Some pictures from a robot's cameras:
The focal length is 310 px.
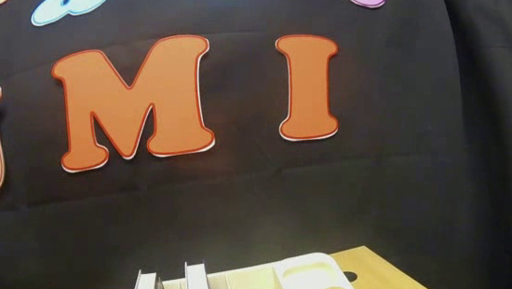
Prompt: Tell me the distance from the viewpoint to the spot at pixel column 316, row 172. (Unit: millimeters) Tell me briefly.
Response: About 757 mm.

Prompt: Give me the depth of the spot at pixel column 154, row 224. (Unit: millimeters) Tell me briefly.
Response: 678 mm.

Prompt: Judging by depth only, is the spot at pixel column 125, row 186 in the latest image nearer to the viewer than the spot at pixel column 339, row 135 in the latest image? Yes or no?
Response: Yes

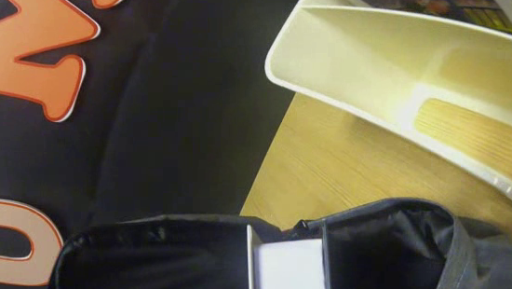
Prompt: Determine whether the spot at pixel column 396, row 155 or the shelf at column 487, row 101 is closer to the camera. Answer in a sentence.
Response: It's the shelf at column 487, row 101.

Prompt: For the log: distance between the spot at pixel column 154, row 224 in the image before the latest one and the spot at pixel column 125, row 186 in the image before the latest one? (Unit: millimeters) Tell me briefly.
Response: 130 mm

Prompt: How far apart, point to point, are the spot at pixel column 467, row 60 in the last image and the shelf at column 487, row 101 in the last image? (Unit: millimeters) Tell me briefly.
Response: Looks like 81 mm.

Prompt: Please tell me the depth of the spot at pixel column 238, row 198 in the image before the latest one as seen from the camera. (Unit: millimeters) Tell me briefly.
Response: Looks like 716 mm.

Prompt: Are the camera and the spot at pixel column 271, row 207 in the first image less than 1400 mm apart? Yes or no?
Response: Yes

